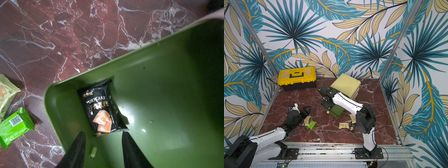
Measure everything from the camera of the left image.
gripper-frame up/down to the drawer located at (174, 87) = Up by 1.1in
the drawer located at (174, 87) depth = 4.9in
fingertip-to-drawer located at (174, 87) lateral offset = Right by 3.7in
